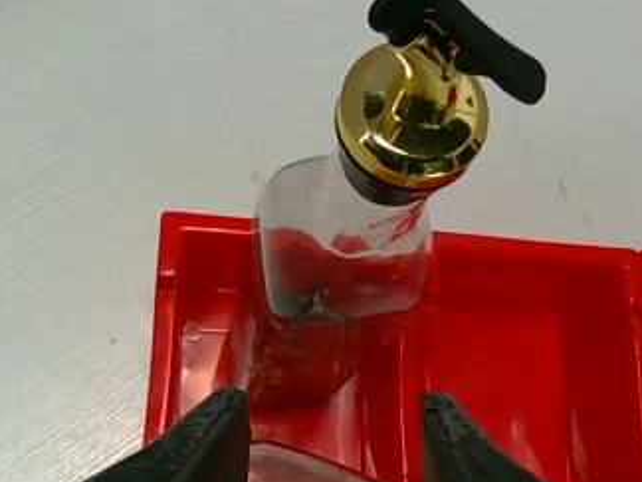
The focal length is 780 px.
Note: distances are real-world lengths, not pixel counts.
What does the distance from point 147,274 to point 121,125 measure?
0.297 ft

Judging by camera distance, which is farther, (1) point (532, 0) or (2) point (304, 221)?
(1) point (532, 0)

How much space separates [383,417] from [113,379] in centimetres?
14.2

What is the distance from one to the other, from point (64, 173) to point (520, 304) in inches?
10.39

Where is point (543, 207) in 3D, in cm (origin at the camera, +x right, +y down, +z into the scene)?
(14.1, -2.1, 48.7)

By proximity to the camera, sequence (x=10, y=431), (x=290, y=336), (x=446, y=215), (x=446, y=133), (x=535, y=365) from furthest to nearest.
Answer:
(x=446, y=215) → (x=535, y=365) → (x=10, y=431) → (x=290, y=336) → (x=446, y=133)

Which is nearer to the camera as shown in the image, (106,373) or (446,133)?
(446,133)

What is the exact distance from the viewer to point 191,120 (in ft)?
1.529

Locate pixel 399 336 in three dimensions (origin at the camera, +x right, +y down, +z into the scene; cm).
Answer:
(3.7, 4.4, 35.8)

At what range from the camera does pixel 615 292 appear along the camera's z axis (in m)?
0.396

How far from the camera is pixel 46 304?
1.350 ft

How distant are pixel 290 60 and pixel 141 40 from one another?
0.291 feet

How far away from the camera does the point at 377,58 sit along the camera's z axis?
17.7cm

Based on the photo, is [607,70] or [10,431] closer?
[10,431]

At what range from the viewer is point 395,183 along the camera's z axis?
18.0 cm

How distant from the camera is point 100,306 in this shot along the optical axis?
0.416m

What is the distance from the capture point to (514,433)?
16.76 inches

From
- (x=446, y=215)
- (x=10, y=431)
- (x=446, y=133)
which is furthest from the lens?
(x=446, y=215)

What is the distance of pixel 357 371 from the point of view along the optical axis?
0.402m

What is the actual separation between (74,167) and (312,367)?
20.3cm

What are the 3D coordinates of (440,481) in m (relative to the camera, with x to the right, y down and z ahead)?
(0.016, 0.032, 0.102)

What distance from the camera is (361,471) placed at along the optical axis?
39.4 centimetres

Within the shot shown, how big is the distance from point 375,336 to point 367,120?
12.3cm
